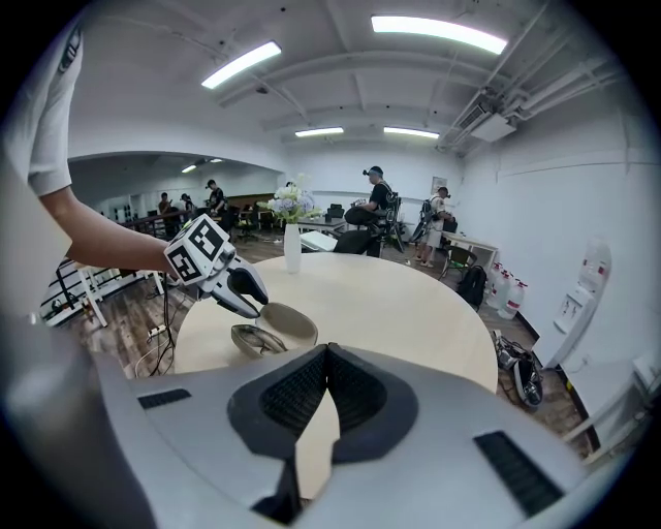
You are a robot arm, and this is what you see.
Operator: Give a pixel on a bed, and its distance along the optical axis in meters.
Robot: not visible
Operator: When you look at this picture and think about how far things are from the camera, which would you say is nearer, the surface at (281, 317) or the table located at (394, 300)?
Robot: the surface at (281, 317)
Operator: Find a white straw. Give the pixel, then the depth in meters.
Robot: not in this picture
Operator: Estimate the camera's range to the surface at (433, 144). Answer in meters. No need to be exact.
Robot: 3.0 m
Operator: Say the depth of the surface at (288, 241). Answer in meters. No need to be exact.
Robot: 0.6 m
